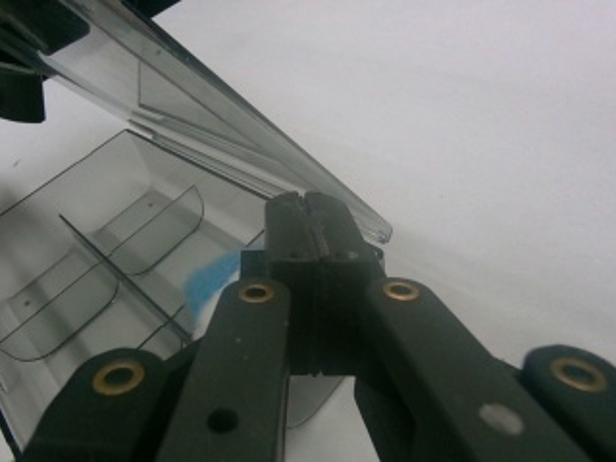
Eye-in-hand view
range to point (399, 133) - 10 inches
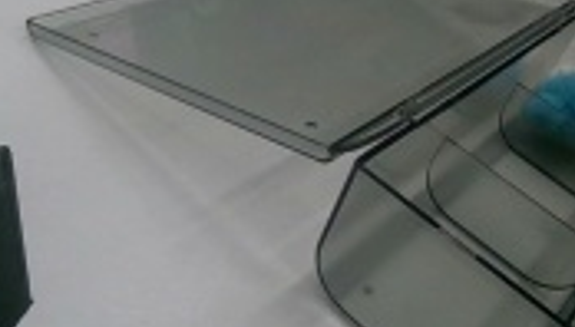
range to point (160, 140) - 9 inches
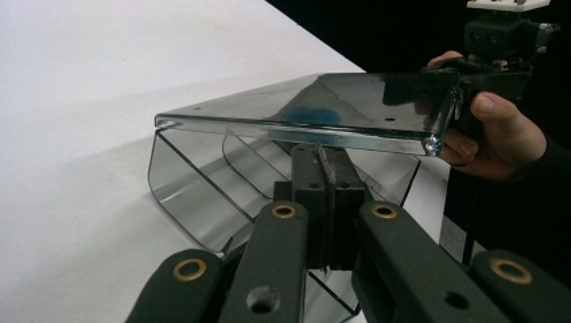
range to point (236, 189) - 8 inches
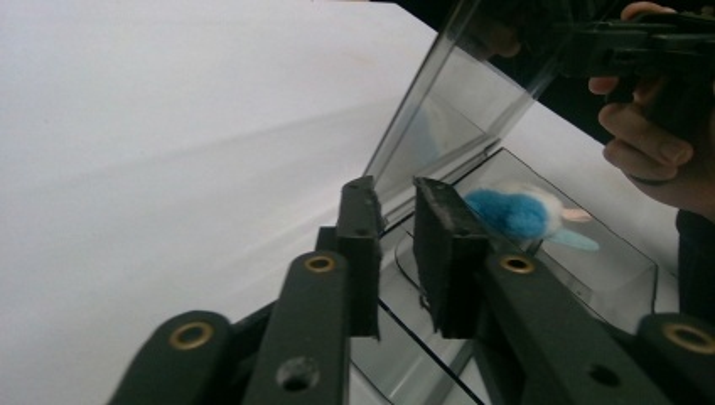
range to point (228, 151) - 9 inches
